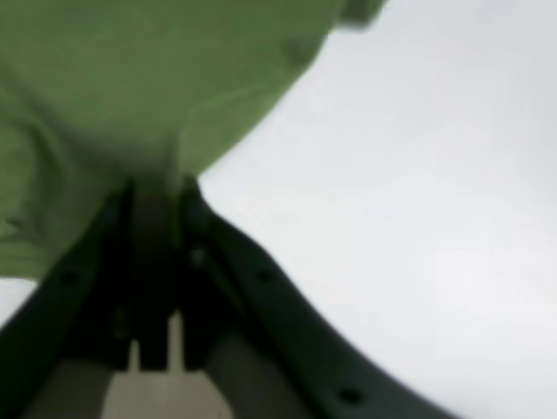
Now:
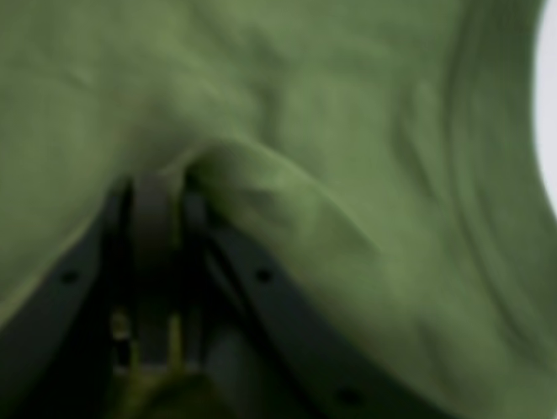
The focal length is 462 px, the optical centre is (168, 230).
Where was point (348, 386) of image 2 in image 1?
on the gripper
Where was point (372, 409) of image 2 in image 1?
on the gripper
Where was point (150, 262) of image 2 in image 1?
on the gripper
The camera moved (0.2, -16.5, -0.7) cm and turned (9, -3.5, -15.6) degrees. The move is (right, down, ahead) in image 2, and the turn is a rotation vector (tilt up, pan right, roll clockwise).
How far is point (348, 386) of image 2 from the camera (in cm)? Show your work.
Match in image 1: it moves with the camera, so can't triangulate
Depth by eye ≈ 5.8 cm
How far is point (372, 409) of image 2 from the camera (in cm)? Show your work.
Match in image 1: it moves with the camera, so can't triangulate
Depth by eye ≈ 5.5 cm
